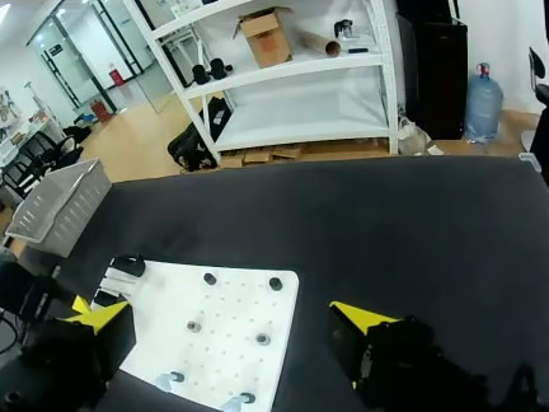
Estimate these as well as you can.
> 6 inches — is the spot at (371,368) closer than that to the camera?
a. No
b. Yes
b. Yes
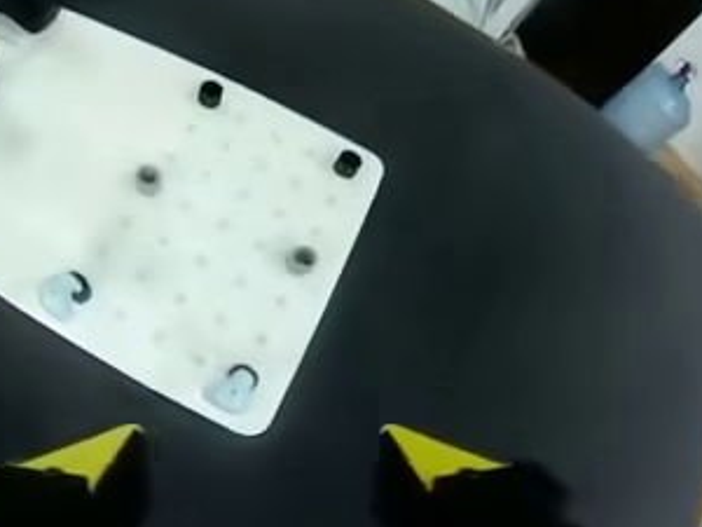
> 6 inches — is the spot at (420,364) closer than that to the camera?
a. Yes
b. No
b. No
